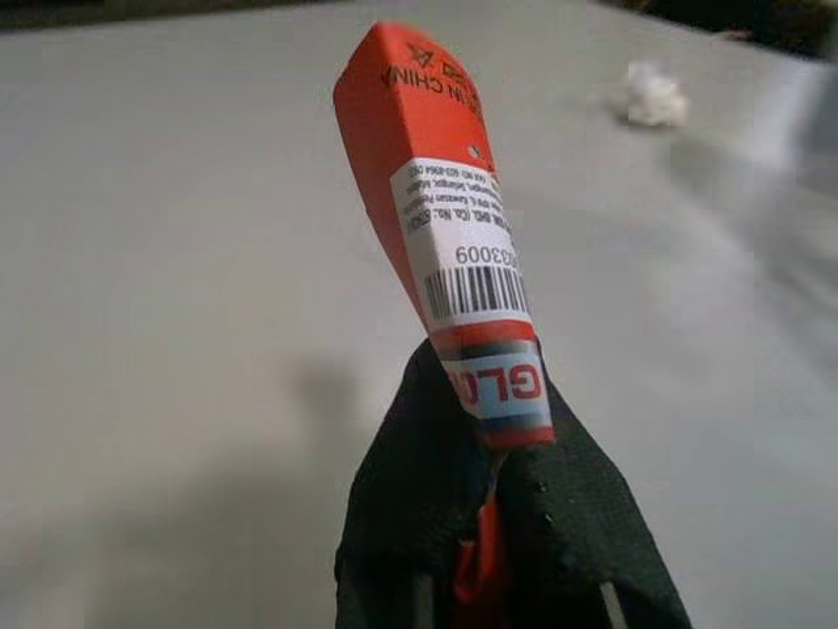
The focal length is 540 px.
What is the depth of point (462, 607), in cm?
6.0
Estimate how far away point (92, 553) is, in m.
0.156
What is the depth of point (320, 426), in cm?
19.8
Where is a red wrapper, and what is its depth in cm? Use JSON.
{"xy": [445, 223], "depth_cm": 5.9}
